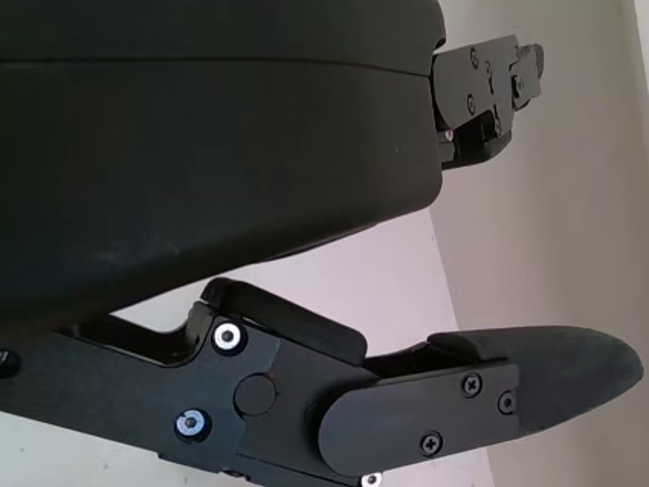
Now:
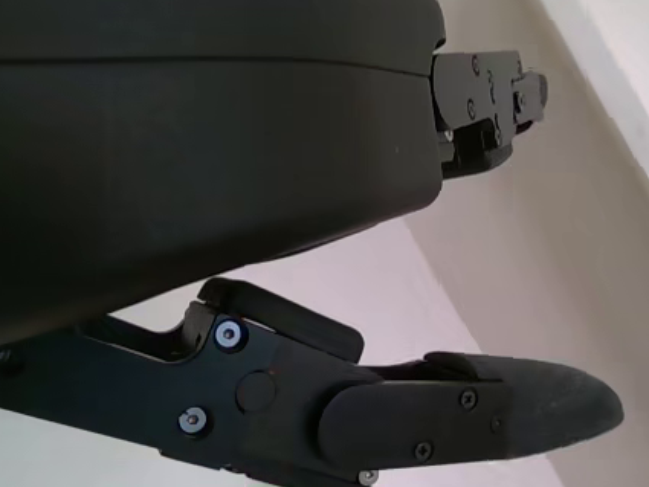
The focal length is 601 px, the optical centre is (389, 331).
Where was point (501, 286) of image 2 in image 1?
[482, 203]
